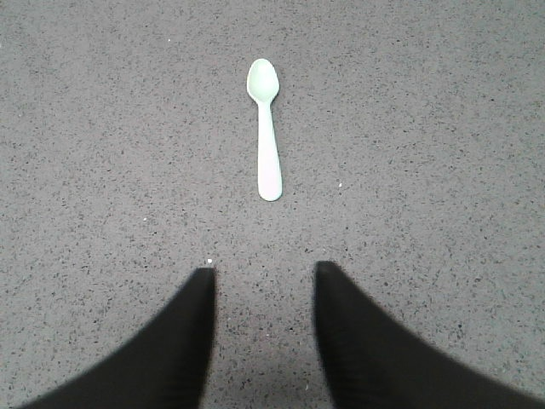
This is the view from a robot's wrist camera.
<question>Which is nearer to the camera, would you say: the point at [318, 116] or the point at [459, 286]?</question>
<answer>The point at [459, 286].</answer>
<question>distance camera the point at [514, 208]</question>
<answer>36.5 cm.</answer>
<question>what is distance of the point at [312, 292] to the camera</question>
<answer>33.6 cm.</answer>
